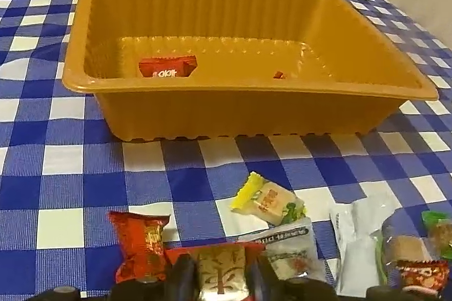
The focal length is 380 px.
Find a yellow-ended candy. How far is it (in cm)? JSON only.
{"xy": [269, 200], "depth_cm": 23.4}
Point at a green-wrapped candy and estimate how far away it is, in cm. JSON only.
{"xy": [443, 238], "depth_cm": 23.4}
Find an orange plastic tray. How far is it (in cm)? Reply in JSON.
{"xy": [251, 108], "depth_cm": 25.7}
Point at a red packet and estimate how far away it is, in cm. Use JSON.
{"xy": [141, 246], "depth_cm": 18.7}
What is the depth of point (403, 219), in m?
0.26
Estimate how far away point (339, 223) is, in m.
0.23
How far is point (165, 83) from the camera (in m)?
0.21
